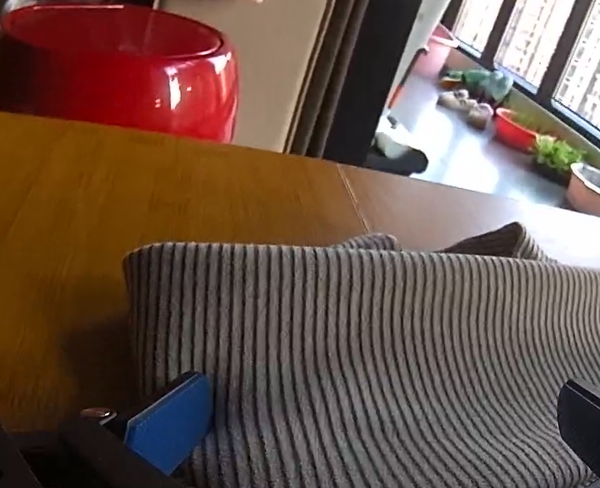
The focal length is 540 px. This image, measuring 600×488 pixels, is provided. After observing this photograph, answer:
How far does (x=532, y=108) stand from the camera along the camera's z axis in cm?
267.8

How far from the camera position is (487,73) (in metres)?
2.975

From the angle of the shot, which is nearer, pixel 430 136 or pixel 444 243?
pixel 444 243

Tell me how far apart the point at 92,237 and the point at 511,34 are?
343.4 cm

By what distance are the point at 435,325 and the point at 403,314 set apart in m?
0.011

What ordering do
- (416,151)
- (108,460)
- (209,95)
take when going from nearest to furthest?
1. (108,460)
2. (209,95)
3. (416,151)

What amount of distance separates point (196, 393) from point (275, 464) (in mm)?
29

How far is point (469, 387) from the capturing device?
16.1 cm

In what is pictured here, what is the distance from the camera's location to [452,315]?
17.0cm

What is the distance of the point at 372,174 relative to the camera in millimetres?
364

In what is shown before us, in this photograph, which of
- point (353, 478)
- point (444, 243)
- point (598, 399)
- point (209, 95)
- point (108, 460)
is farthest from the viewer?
point (209, 95)

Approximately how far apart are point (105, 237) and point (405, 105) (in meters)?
2.469

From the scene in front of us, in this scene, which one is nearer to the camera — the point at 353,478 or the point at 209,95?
the point at 353,478

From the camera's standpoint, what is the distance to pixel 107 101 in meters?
0.372

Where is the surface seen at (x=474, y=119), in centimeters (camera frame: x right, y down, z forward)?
(87.9, -64.5, 263.0)

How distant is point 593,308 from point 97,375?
0.185 metres

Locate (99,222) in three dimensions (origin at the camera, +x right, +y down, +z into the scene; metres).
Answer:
(-0.094, -0.010, 0.242)

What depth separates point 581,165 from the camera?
6.779ft

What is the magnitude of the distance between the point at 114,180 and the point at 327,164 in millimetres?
143

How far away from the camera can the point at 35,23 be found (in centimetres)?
41.8

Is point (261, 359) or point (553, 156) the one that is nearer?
point (261, 359)

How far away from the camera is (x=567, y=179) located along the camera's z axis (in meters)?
2.156

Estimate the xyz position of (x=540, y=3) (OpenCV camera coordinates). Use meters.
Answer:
(1.394, -1.457, 2.791)
